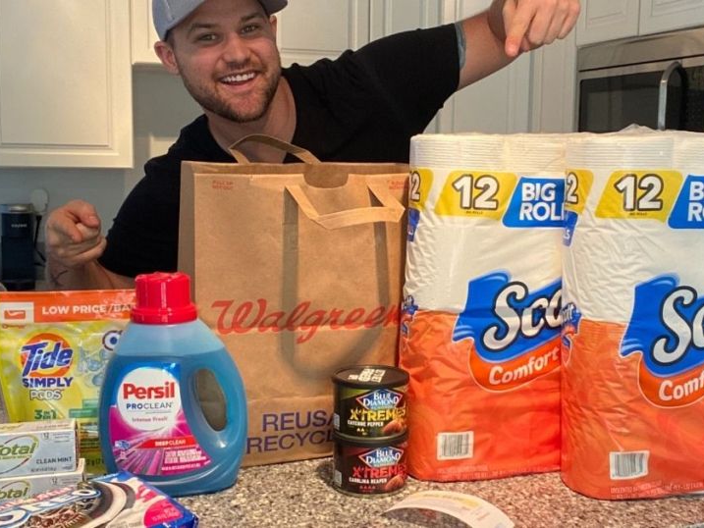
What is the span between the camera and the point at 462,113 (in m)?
2.80

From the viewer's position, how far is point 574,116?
261 centimetres

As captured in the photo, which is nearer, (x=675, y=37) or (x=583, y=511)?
(x=583, y=511)

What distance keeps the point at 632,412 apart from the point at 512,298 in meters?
0.15

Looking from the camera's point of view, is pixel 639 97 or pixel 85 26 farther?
pixel 85 26

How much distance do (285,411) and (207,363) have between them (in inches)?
4.9

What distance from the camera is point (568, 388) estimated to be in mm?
756

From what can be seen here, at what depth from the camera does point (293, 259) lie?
0.78m

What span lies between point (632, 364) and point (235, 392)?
362 millimetres

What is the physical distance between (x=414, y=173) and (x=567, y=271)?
0.57 ft

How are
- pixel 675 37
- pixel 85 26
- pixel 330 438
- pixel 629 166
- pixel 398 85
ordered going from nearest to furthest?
pixel 629 166 < pixel 330 438 < pixel 398 85 < pixel 675 37 < pixel 85 26

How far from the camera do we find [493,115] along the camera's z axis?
282 centimetres

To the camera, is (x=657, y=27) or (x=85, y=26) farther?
(x=85, y=26)

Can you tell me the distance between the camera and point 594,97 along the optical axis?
2.51 m

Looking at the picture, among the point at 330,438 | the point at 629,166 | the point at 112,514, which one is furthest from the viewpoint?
the point at 330,438

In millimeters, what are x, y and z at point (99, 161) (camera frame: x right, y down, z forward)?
(-899, -366, 2842)

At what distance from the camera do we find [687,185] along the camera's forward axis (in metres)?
0.70

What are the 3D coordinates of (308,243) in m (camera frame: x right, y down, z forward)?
(-0.04, -0.02, 0.78)

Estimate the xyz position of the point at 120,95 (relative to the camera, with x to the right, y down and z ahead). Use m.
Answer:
(-0.81, -0.59, 2.80)

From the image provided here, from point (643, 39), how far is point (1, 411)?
2013mm

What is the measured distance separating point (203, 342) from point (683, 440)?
453mm

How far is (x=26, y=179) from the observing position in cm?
314

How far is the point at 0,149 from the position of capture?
108 inches
